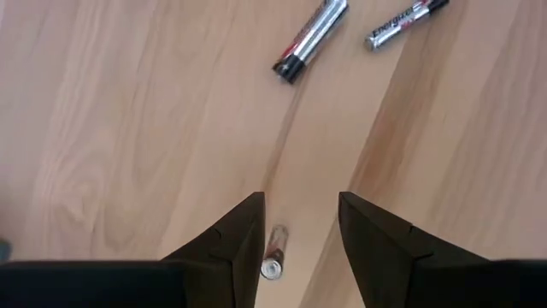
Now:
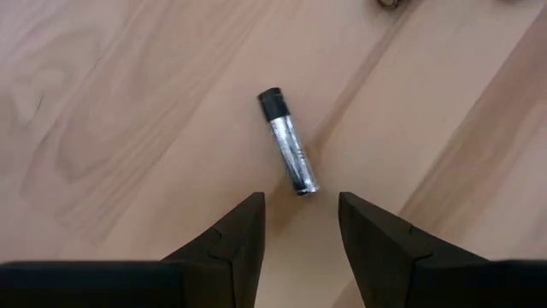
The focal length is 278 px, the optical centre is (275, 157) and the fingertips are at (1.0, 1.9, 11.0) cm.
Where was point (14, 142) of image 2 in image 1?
[77, 234]
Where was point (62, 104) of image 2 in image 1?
[97, 203]
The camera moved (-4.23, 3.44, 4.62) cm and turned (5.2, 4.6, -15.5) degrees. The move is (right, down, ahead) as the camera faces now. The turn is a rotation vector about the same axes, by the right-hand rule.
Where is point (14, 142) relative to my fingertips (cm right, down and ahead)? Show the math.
In image 1: (77, 234)
Lens distortion: small
With the camera's turn undone = (77, 234) rotated by (-5.2, -4.6, 15.5) degrees = (18, 203)
Shift in y = 203 - 142 = 61 px
Pixels from centre = 203 - 157 = 46 px
Depth = (focal length * move down - pixels from centre * move ahead) / shift = (278 * 3.44 - 46 * 4.62) / 61 = (956.32 - 212.52) / 61 = 743.8 / 61 = 12.2 cm
Right of the camera: about -11.6 cm
Down from the camera: about -0.7 cm
Offset = (right, down, depth) - fingertips = (-11.6, -0.7, 12.2) - (1.0, 1.9, 11.0) = (-12.6, -2.6, 1.2) cm
Between the fingers? no
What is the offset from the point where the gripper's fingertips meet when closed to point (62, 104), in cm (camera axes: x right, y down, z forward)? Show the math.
In image 1: (97, 203)
Lens distortion: small
With the camera's turn undone = (97, 203) rotated by (-5.2, -4.6, 15.5) degrees = (52, 176)
Shift in y = 176 - 104 = 72 px
Pixels from centre = 176 - 157 = 19 px
Depth = (focal length * move down - pixels from centre * move ahead) / shift = (278 * 3.44 - 19 * 4.62) / 72 = (956.32 - 87.78) / 72 = 868.54 / 72 = 12.1 cm
Right of the camera = (x - centre x) * depth / focal length = (62 - 275) * 12.1 / 278 = -9.3 cm
Down from the camera = (y - centre y) * depth / focal length = (104 - 157) * 12.1 / 278 = -2.3 cm
Offset = (right, down, depth) - fingertips = (-9.3, -2.3, 12.1) - (1.0, 1.9, 11.0) = (-10.3, -4.2, 1.1) cm
Between the fingers? no
